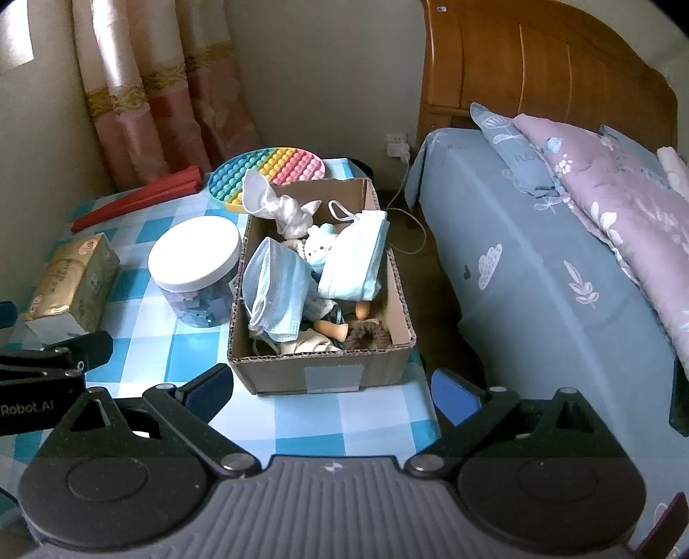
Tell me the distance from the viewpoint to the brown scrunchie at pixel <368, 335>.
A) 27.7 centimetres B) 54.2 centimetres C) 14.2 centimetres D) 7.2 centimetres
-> A
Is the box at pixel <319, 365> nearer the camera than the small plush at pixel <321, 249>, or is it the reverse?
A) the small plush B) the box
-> B
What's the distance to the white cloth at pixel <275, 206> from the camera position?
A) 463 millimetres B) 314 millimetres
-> B
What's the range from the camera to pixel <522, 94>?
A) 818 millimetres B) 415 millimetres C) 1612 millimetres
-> A
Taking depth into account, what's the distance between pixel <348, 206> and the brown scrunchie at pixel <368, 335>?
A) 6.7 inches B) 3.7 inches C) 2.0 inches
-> A
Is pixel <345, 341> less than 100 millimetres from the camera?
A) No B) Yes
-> A
